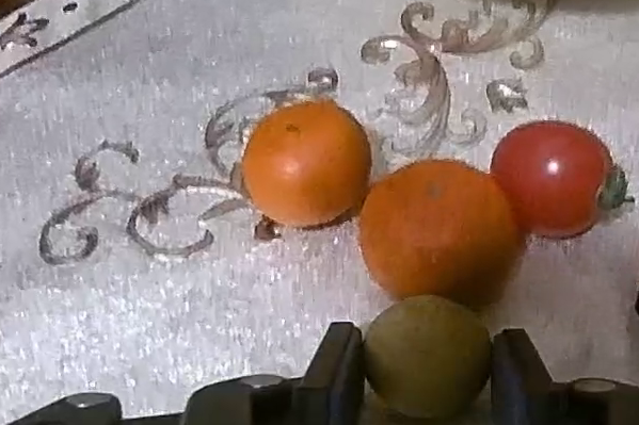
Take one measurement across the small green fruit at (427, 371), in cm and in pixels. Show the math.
Real span ≈ 2.5 cm
Edges: (427, 295), (427, 422)
Apparent span = 422 - 295 = 127 px
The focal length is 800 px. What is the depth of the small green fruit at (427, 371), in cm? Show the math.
Depth = focal length * real span / apparent span = 800 * 2.5 / 127 = 15.7 cm
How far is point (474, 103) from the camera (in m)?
0.219
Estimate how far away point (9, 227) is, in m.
0.190
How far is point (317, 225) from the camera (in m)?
0.194
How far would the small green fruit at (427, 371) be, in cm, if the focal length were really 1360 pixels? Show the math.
Depth = focal length * real span / apparent span = 1360 * 2.5 / 127 = 26.8 cm
